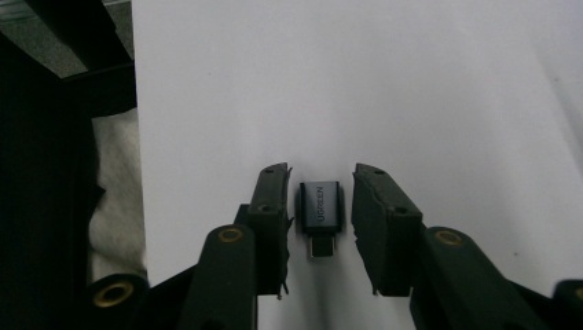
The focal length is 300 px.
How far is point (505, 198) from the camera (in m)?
0.109
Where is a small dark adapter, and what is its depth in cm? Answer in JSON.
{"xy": [318, 193], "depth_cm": 10.6}
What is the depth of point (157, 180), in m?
0.119
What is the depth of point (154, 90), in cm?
13.0
